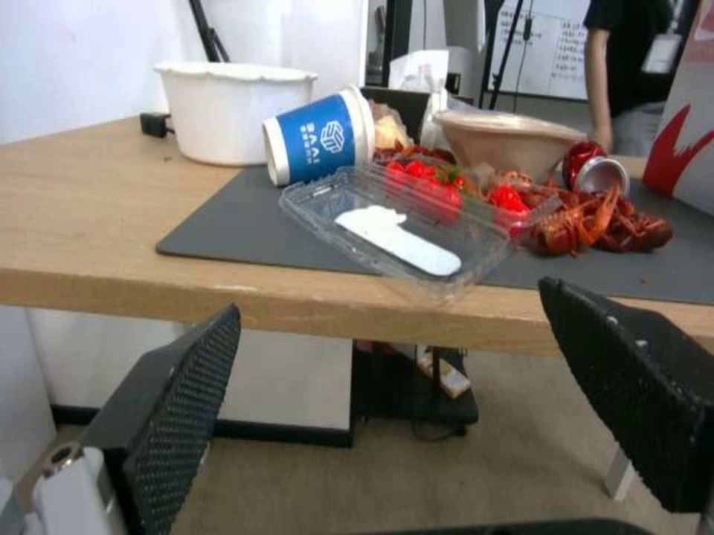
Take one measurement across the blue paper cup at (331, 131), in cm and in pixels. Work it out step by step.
Physical size ≈ 12.3 cm
Edges: (266, 153), (372, 119)
Size in the image = √((372 - 266)² + (153 - 119)²) = 111 px
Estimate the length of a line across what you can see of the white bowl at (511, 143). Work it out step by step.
Physical size ≈ 14.0 cm
Edges: (444, 132), (564, 153)
Size in the image = √((564 - 444)² + (153 - 132)²) = 122 px
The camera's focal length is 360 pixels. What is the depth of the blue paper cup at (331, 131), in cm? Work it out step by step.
Depth = focal length × physical size / size in the image = 360 × 12.3 / 111 = 39.9 cm
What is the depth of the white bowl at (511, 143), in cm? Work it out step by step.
Depth = focal length × physical size / size in the image = 360 × 14.0 / 122 = 41.3 cm
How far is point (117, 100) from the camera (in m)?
0.80
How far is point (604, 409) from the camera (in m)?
0.09
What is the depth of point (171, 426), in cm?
8.3
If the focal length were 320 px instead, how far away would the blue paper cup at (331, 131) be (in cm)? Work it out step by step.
Depth = focal length × physical size / size in the image = 320 × 12.3 / 111 = 35.5 cm
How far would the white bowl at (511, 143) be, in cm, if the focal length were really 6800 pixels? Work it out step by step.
Depth = focal length × physical size / size in the image = 6800 × 14.0 / 122 = 780.3 cm
